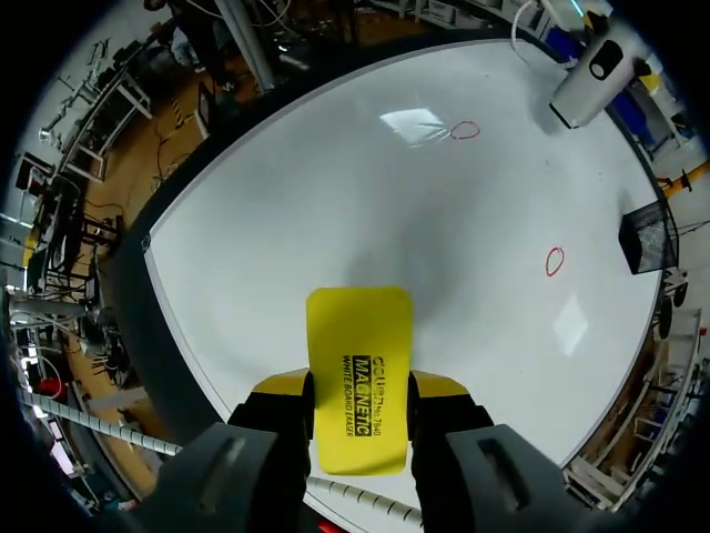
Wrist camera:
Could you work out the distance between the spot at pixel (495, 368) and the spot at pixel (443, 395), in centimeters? About 12.5 centimeters
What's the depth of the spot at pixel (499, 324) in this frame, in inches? About 6.7 inches
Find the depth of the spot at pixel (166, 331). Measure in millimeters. About 186 millimeters
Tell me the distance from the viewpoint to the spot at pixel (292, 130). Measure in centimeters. About 20.6 centimeters
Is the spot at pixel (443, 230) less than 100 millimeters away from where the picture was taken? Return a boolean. False
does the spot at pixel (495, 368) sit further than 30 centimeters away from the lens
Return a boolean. False
